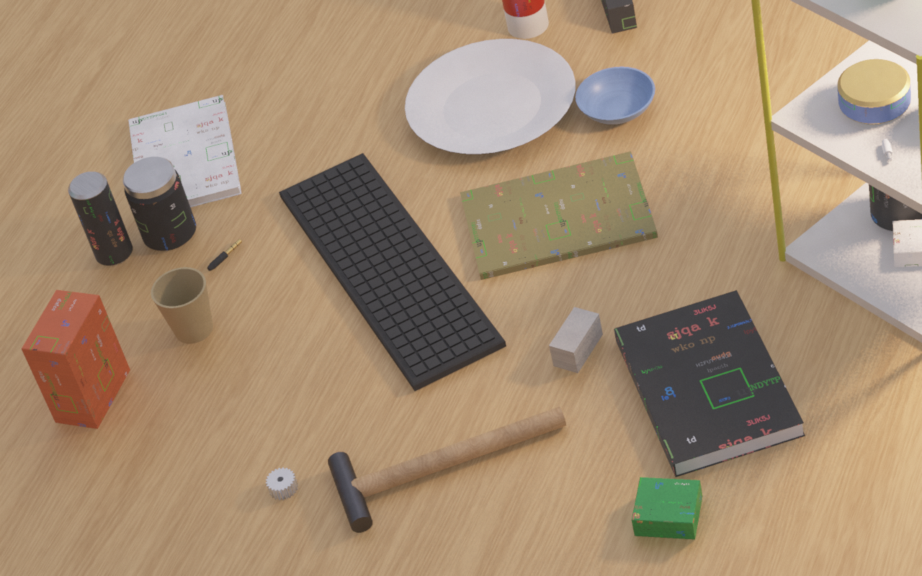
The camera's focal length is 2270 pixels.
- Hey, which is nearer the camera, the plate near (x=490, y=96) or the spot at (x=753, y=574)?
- The spot at (x=753, y=574)
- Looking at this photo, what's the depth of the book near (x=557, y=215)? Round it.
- 10 ft
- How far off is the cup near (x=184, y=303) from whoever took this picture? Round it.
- 10 ft
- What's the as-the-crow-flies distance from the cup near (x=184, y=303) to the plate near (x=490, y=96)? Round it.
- 2 ft
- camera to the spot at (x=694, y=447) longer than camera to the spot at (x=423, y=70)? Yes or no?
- No
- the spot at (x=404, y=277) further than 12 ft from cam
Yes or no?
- No
